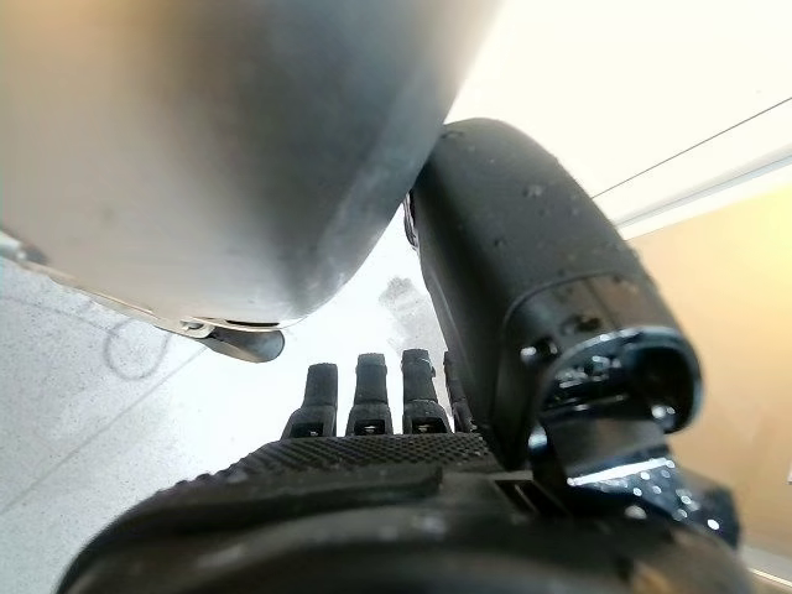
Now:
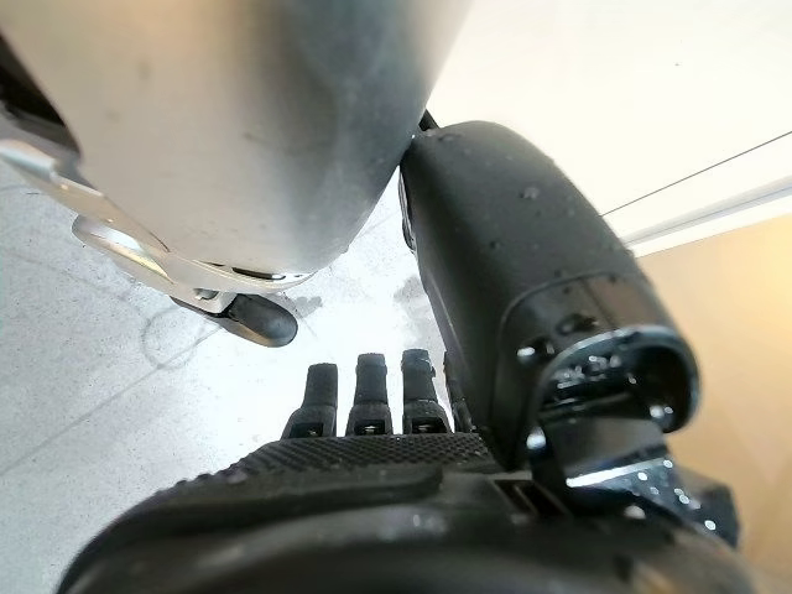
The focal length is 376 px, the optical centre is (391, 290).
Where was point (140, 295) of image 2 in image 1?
[118, 322]
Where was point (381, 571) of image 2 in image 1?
on the gripper
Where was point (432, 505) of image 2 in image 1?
on the gripper
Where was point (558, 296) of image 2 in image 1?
on the gripper
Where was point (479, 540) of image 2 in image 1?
on the gripper
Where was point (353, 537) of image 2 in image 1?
on the gripper
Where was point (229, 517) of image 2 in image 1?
on the gripper
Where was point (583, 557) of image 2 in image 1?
on the gripper
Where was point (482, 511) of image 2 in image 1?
on the gripper
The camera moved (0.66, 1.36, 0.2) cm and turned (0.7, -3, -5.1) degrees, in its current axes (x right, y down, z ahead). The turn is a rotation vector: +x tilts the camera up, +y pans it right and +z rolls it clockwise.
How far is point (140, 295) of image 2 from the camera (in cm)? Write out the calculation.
Match in image 1: (118, 322)
Lens distortion: small
With the camera's turn undone = (118, 322) rotated by (-0.7, 3, 5.1) degrees = (145, 303)
Parallax in y = 303 - 295 = 8 px, too small to triangulate
Depth by eye: about 64.5 cm
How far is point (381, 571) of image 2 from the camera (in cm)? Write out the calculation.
Match in image 1: it moves with the camera, so can't triangulate
Depth by eye: about 4.1 cm
